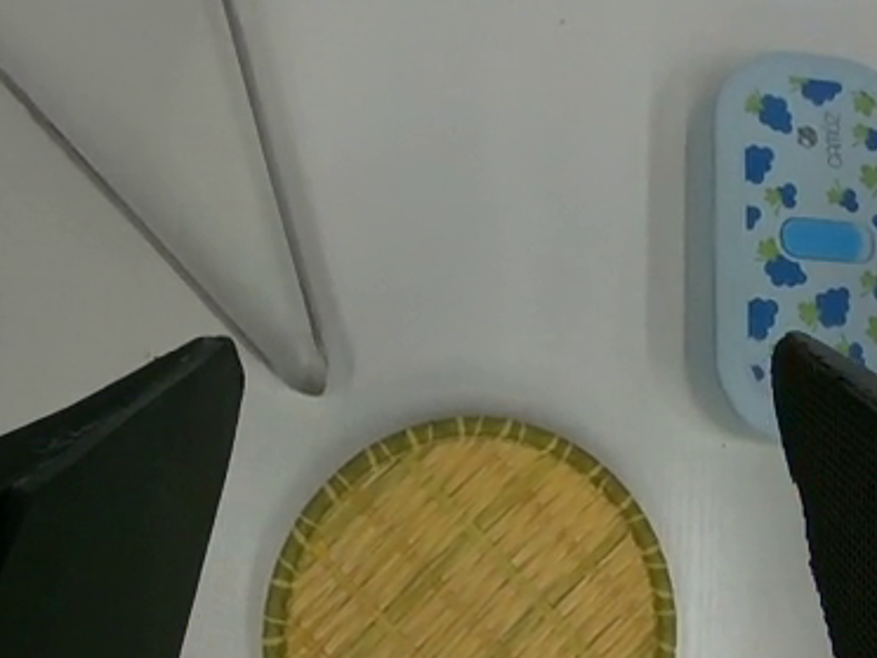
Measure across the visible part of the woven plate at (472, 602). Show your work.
Real span ≈ 17.6 cm
Opposite edges: (267, 610), (673, 610)
Span in pixels = 673 − 267 = 406 px
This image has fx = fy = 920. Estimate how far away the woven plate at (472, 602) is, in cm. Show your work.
Depth = focal length × real span ÷ span in pixels = 920 × 17.6 ÷ 406 = 39.9 cm
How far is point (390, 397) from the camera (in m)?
0.433
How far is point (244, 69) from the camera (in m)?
0.460
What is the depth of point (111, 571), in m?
0.104
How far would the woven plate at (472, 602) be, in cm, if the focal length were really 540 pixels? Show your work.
Depth = focal length × real span ÷ span in pixels = 540 × 17.6 ÷ 406 = 23.4 cm
